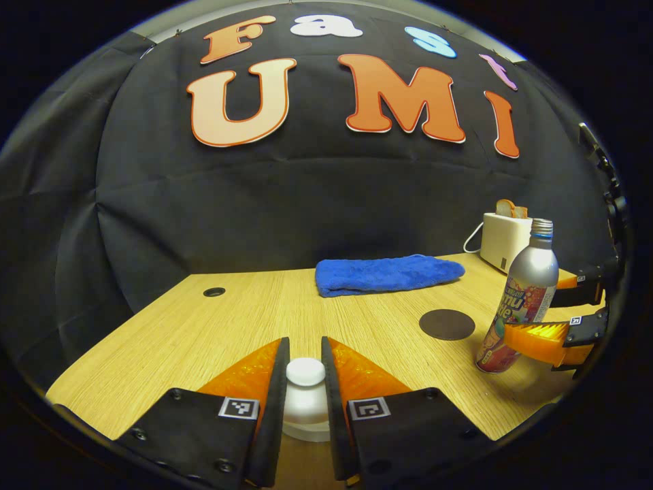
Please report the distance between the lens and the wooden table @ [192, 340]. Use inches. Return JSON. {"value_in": 10.8}
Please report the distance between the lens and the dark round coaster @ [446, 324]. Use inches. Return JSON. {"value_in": 11.7}
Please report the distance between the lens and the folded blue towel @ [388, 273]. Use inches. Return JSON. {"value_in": 19.3}
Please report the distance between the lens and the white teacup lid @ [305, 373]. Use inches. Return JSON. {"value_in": 3.9}
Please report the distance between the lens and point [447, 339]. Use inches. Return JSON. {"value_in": 10.2}
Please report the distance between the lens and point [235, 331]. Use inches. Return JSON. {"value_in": 12.6}
